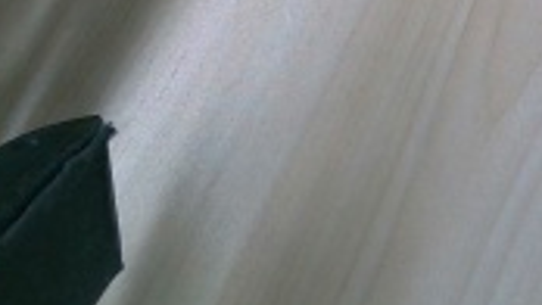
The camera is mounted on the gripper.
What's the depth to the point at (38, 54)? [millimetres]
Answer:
139 millimeters.
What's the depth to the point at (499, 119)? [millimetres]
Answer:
145 millimeters.
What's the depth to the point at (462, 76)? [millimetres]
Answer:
146 millimeters.
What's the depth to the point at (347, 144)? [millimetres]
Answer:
141 millimeters.
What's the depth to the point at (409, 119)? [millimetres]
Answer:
143 millimeters.
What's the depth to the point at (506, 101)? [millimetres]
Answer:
146 millimeters.
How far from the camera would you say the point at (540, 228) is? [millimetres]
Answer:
143 millimeters.
